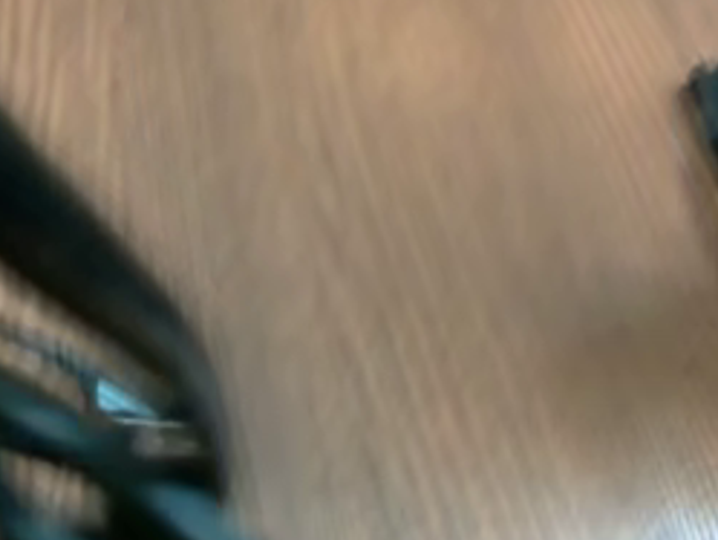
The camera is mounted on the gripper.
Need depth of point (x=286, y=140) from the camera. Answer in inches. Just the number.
18.4

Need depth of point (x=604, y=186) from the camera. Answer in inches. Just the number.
18.7

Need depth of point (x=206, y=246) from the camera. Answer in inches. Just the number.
17.0

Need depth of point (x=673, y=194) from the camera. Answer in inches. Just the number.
18.8

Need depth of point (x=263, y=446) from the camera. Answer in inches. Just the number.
15.3

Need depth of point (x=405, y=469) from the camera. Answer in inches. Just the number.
15.4

